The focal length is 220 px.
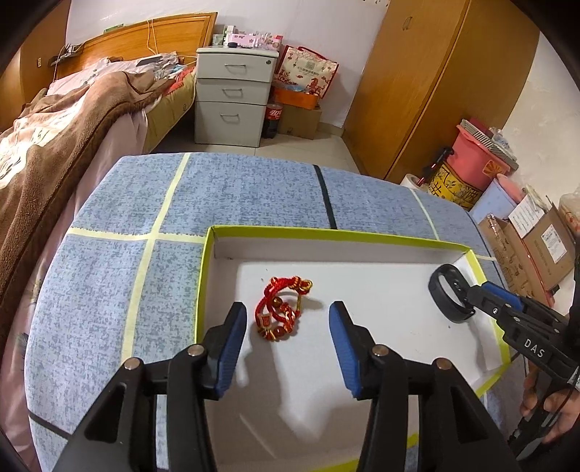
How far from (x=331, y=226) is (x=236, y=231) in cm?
9.6

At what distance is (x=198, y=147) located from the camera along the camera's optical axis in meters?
1.088

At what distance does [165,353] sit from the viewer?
4.37 inches

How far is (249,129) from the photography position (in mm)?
1092

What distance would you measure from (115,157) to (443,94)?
3.775 ft

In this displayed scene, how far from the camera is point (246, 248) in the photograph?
154 mm

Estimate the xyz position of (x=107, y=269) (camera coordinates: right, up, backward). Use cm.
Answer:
(-13.6, -1.4, -12.8)

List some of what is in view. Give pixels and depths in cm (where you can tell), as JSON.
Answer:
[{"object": "wooden wardrobe", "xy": [442, 80]}, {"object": "black wristband", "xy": [448, 298], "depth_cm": 16.4}, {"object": "bed", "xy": [73, 120]}, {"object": "blue patterned table", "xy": [236, 196], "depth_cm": 20.0}]

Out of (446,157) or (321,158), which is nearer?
(446,157)

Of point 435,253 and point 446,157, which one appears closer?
point 435,253

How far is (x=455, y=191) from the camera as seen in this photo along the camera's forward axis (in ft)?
2.546

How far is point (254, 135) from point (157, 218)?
1.141 meters

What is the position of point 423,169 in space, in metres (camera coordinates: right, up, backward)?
(0.672, 0.397, -0.897)

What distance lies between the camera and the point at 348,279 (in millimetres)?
172

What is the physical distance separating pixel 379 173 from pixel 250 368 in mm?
1134

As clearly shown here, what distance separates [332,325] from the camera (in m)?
0.110

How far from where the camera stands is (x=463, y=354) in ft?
0.485

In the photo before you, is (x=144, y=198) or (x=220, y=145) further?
(x=220, y=145)
